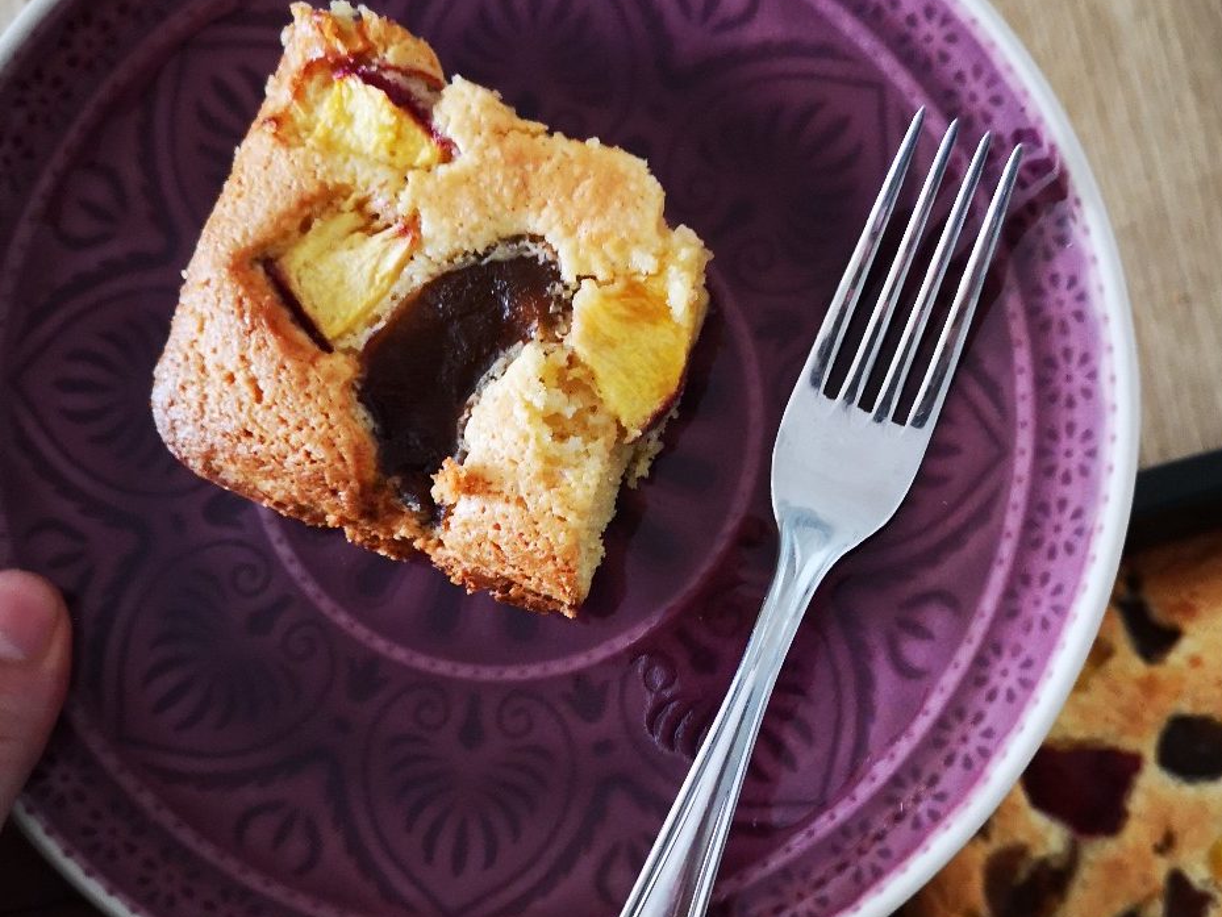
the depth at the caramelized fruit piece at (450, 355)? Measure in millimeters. 355mm
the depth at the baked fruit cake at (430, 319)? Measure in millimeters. 354mm
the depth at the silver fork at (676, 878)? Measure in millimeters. 354mm
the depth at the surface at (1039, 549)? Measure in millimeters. 361mm
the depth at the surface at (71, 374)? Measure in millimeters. 367mm
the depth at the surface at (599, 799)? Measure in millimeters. 367mm
